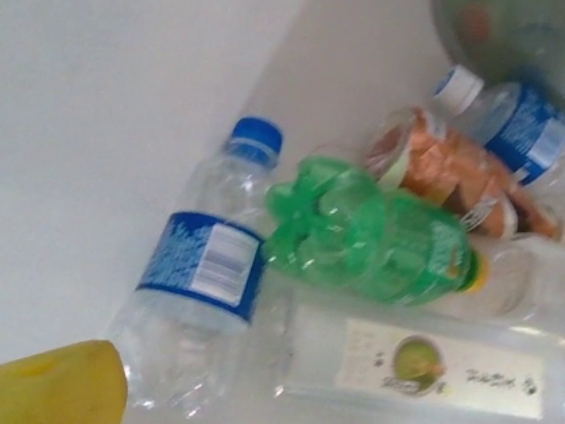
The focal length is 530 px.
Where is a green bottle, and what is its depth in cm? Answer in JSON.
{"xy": [352, 236], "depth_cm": 24.6}
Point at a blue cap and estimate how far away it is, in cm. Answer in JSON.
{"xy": [250, 130], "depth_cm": 30.2}
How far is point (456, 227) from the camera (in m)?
0.292
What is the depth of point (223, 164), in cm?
28.7
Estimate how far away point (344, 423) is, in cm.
30.0
